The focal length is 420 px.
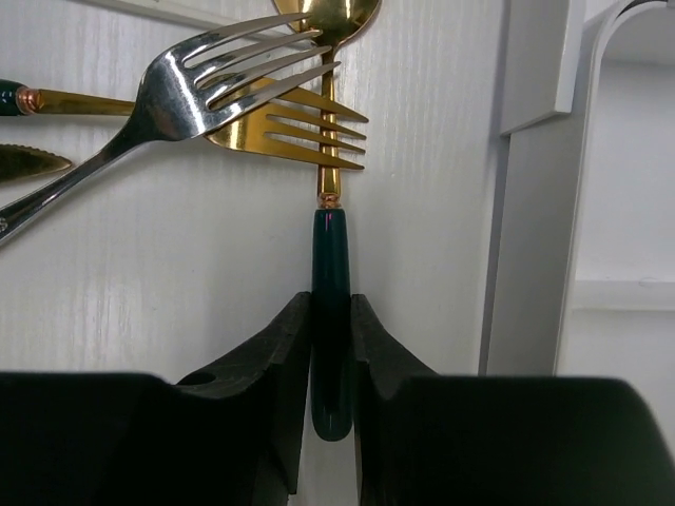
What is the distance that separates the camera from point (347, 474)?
0.159 meters

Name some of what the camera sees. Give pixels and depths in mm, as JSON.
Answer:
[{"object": "gold spoon", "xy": [329, 316], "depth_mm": 137}, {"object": "silver fork", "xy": [200, 84], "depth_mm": 123}, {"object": "gold fork", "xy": [251, 133], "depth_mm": 128}]

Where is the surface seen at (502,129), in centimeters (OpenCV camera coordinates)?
(5.5, -4.3, 14.5)

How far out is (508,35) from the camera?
0.468ft

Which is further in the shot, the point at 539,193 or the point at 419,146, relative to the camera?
the point at 419,146

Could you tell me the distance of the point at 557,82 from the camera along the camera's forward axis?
109mm

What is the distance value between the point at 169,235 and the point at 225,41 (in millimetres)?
66

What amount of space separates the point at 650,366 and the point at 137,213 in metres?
0.198

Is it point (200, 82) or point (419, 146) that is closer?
point (200, 82)

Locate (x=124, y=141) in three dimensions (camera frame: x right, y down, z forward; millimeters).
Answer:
(-67, -33, 125)

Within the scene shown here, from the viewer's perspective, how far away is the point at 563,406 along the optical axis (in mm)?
32

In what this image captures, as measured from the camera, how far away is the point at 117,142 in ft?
0.410

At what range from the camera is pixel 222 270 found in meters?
0.146

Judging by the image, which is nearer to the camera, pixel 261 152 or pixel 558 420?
pixel 558 420

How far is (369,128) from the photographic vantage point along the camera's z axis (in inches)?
5.65

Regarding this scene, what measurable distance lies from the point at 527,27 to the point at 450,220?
0.066 meters

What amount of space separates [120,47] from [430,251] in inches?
4.92

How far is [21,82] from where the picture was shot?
13.2cm
